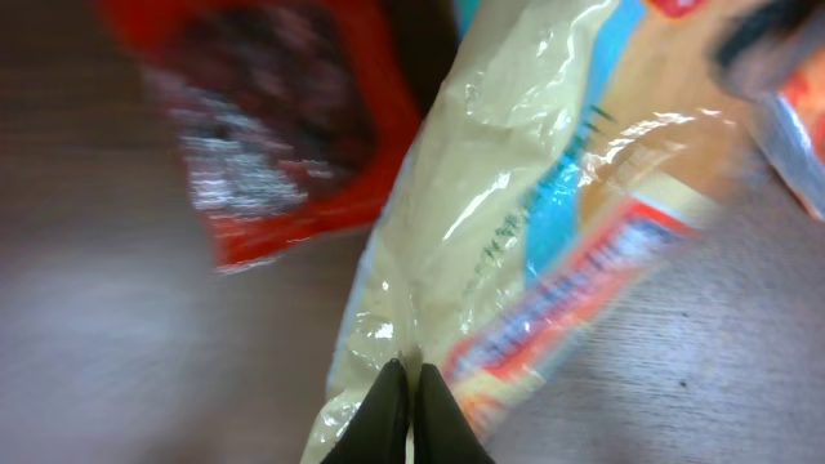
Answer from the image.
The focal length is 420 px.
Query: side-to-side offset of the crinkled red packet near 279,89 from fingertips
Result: left: 5 cm
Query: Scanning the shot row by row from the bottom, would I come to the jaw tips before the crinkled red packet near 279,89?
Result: yes
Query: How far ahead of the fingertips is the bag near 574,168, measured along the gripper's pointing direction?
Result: approximately 11 cm
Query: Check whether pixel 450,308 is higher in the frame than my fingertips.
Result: yes
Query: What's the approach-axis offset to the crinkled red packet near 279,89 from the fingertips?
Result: approximately 9 cm
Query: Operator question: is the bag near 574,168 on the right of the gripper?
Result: yes
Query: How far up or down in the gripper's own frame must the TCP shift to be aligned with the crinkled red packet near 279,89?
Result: up: 5 cm
